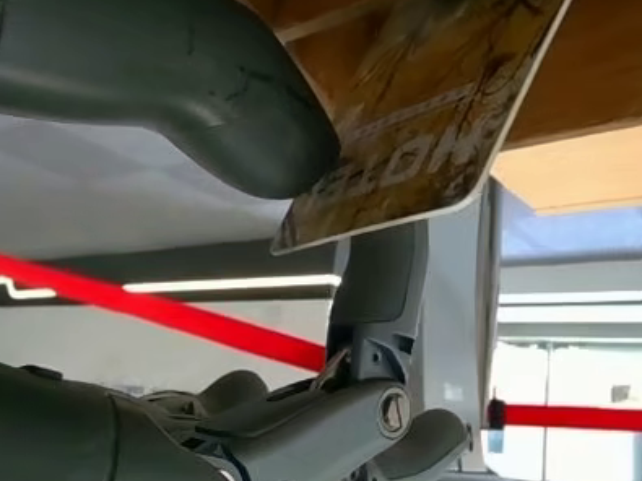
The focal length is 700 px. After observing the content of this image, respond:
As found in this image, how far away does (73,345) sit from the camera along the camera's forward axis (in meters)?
4.30

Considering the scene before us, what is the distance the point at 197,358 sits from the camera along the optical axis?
3610 mm

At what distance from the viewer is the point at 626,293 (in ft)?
9.55

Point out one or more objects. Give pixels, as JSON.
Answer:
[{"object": "patterned key card", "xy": [438, 83]}]

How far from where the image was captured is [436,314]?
1226 mm

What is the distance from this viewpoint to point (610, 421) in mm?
1315
